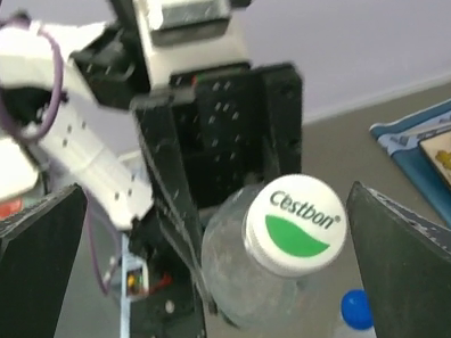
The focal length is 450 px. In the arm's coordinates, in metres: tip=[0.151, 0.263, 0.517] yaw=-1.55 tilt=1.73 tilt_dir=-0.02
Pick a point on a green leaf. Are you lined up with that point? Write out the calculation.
Green leaf: at (292, 240)
Going straight down, the gripper lands at: (242, 269)
Offset right in the picture ≈ 0.023 m
Offset up in the picture ≈ -0.017 m (measured parallel to the ground, though from here the point appears above the landing spot)
Picture right, in the arm's axes = (cos(yaw), sin(yaw)) = (cos(-1.55), sin(-1.55)) = (0.021, -1.000)
Picture up, in the arm's axes = (-sin(yaw), cos(yaw)) = (1.000, 0.021)
Move = offset right × picture right + offset up × picture up = 0.023 × (0.021, -1.000) + (-0.017) × (1.000, 0.021) = (-0.017, -0.023) m
Goal = tip + move = (0.151, 0.263) + (-0.017, -0.023) = (0.134, 0.240) m
Length of the move = √((-0.017)² + (-0.023)²) = 0.029 m
Lined up (within 0.02 m)? 0.029 ≥ 0.02, so no
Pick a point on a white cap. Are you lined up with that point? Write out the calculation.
White cap: at (297, 215)
Going straight down, the gripper lands at: (242, 269)
Offset right in the picture ≈ 0.026 m
Offset up in the picture ≈ -0.010 m (measured parallel to the ground, though from here the point appears above the landing spot)
Picture right, in the arm's axes = (cos(yaw), sin(yaw)) = (cos(-1.55), sin(-1.55)) = (0.021, -1.000)
Picture up, in the arm's axes = (-sin(yaw), cos(yaw)) = (1.000, 0.021)
Move = offset right × picture right + offset up × picture up = 0.026 × (0.021, -1.000) + (-0.010) × (1.000, 0.021) = (-0.009, -0.026) m
Goal = tip + move = (0.151, 0.263) + (-0.009, -0.026) = (0.142, 0.237) m
Length of the move = √((-0.009)² + (-0.026)²) = 0.028 m
Lined up (within 0.02 m)? 0.028 ≥ 0.02, so no
